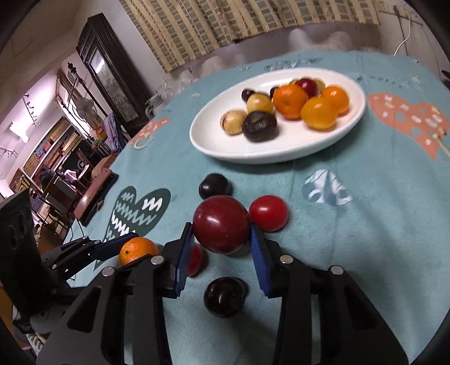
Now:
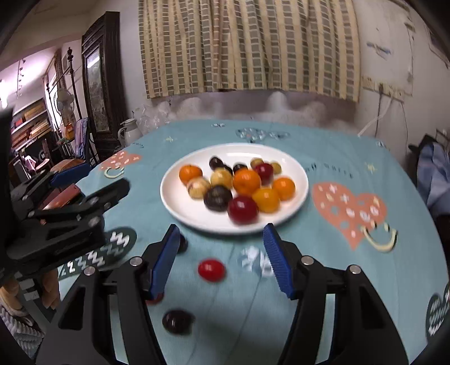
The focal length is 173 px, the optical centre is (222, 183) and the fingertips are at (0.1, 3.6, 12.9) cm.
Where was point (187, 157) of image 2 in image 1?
[216, 98]
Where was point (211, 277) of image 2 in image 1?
[270, 221]
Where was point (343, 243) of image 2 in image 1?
[422, 153]
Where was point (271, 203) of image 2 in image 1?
[326, 115]
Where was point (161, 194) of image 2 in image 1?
[192, 139]
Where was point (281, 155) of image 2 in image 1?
[320, 71]
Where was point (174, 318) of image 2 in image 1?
[221, 292]
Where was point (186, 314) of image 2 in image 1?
[237, 284]
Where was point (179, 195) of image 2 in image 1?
[214, 136]
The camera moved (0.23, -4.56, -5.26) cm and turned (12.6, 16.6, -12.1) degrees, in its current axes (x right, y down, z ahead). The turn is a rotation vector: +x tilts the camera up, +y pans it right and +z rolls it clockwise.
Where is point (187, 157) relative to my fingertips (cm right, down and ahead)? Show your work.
In image 1: (216, 98)
Lens distortion: too large to triangulate
Estimated depth ≈ 36.7 cm
Right of the camera ≈ -7.7 cm
Down from the camera ≈ -5.6 cm
From the fingertips = (right, down, depth) − fingertips = (-7.7, -5.6, 36.7) − (0.1, 3.6, 12.9) = (-7.8, -9.2, 23.8) cm
Between the fingers? no
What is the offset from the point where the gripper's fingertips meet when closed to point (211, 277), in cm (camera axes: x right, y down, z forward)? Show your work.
In image 1: (270, 221)
Lens distortion: too large to triangulate
Estimated depth ≈ 16.8 cm
Right of the camera ≈ -1.2 cm
Down from the camera ≈ 10.3 cm
From the fingertips = (right, down, depth) − fingertips = (-1.2, 10.3, 16.8) − (0.1, 3.6, 12.9) = (-1.3, 6.7, 3.9) cm
Between the fingers? no
